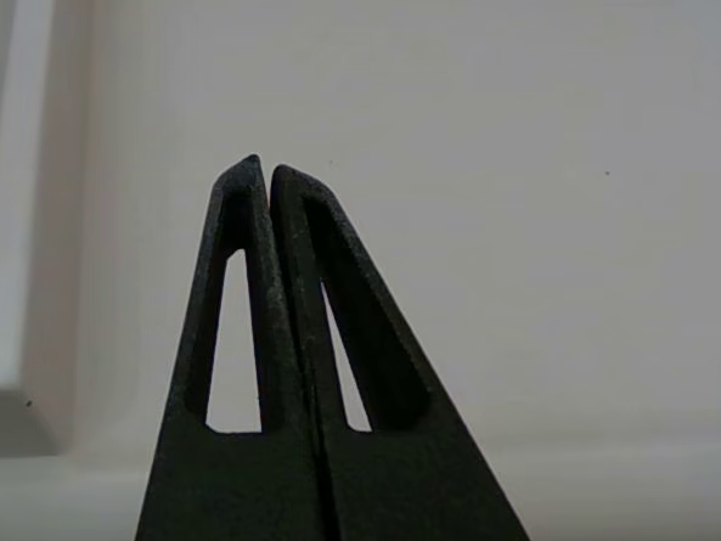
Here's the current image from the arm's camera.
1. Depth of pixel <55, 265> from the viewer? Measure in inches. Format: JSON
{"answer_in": 9.0}
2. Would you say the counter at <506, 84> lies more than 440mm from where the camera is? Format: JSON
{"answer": false}
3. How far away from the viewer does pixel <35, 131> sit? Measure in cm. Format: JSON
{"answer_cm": 22.5}
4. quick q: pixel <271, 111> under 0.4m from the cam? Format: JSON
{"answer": true}
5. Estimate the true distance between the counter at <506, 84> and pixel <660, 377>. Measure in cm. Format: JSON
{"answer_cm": 12.6}
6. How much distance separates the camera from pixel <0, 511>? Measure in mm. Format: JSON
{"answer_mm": 218}
